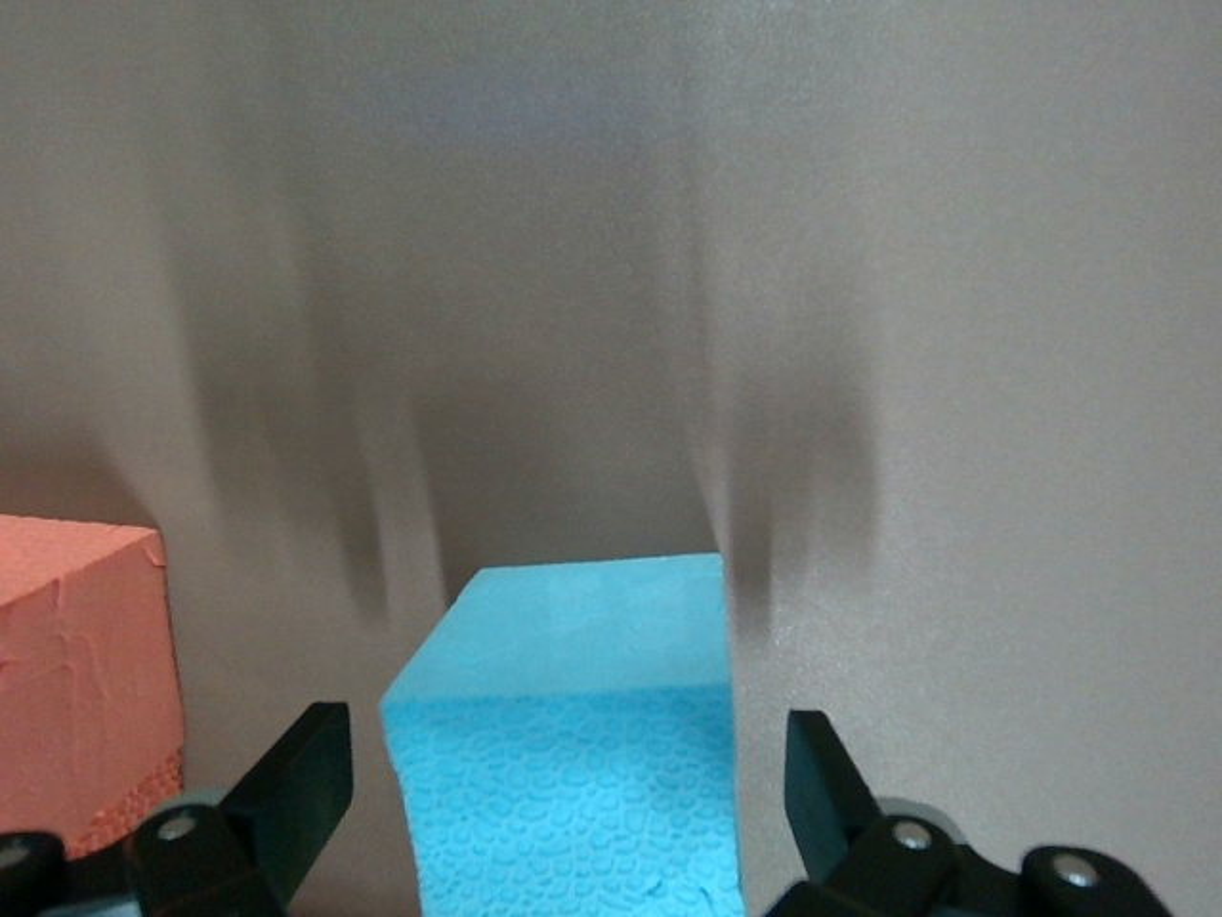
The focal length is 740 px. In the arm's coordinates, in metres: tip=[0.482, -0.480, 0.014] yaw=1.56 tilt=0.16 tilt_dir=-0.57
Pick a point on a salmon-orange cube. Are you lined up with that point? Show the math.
Salmon-orange cube: pixel (77, 669)
Going straight down, the gripper lands at: (570, 746)
Error right in the image ≈ -0.111 m
Error up in the image ≈ 0.018 m
Image right, in the arm's axes = (cos(yaw), sin(yaw)) = (cos(1.56), sin(1.56)) = (0.011, 1.000)
Image up, in the arm's axes = (-sin(yaw), cos(yaw)) = (-1.000, 0.011)
Move = error right × image right + error up × image up = -0.111 × (0.011, 1.000) + 0.018 × (-1.000, 0.011) = (-0.019, -0.111) m
New position = tip + move = (0.482, -0.480) + (-0.019, -0.111) = (0.463, -0.591) m
Length of the move = √((-0.019)² + (-0.111)²) = 0.113 m
Lined up (within 0.02 m)? 0.113 ≥ 0.02, so no
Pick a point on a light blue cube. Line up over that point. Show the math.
Light blue cube: pixel (566, 744)
Going straight down, the gripper lands at: (570, 746)
Error right in the image ≈ 0.006 m
Error up in the image ≈ 0.027 m
Image right, in the arm's axes = (cos(yaw), sin(yaw)) = (cos(1.56), sin(1.56)) = (0.011, 1.000)
Image up, in the arm's axes = (-sin(yaw), cos(yaw)) = (-1.000, 0.011)
Move = error right × image right + error up × image up = 0.006 × (0.011, 1.000) + 0.027 × (-1.000, 0.011) = (-0.027, 0.006) m
New position = tip + move = (0.482, -0.480) + (-0.027, 0.006) = (0.455, -0.474) m
Length of the move = √((-0.027)² + 0.006²) = 0.028 m
Already lined up (within 0.02 m)? 0.028 ≥ 0.02, so no
